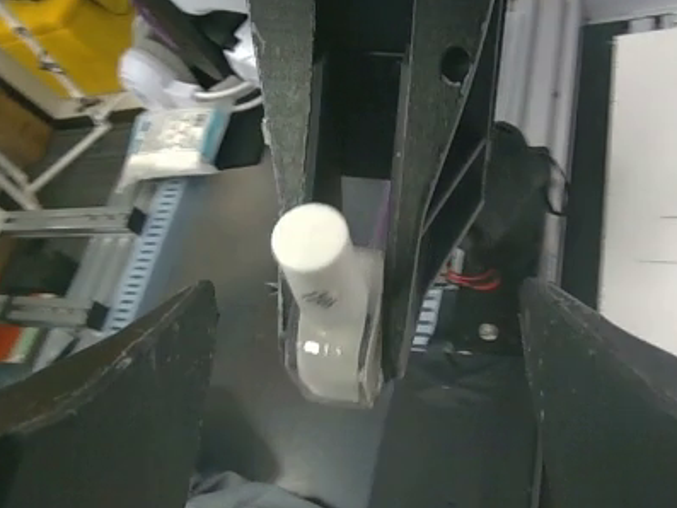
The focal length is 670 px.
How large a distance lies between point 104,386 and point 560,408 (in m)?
0.078

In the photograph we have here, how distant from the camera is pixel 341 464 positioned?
55.8 cm

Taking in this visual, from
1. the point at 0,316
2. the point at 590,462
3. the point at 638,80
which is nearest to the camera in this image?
the point at 590,462

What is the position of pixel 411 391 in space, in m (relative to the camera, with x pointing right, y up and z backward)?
(0.062, -0.114, -0.558)

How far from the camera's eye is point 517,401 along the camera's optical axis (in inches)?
20.23

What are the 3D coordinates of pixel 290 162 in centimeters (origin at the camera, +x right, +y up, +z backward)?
(-1.2, 2.4, -17.1)

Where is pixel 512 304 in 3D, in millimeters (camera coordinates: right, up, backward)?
(143, -41, -543)

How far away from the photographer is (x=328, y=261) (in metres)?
0.132

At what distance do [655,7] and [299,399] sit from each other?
21.27 inches

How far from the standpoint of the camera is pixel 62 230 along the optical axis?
34.59 inches

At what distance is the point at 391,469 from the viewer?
0.535 m

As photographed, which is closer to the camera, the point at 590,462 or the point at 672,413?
the point at 672,413

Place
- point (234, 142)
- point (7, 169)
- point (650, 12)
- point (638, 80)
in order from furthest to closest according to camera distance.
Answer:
point (7, 169), point (234, 142), point (650, 12), point (638, 80)

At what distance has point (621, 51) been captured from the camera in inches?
24.50

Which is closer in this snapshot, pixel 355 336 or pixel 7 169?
pixel 355 336

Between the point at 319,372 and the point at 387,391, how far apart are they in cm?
42.1

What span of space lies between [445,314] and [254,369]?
19.6cm

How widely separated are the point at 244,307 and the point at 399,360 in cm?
52.9

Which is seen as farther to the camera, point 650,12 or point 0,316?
point 0,316

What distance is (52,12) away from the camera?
2.160m

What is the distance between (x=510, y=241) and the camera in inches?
21.41

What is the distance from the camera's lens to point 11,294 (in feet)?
2.864

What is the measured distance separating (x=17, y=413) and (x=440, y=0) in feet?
0.419
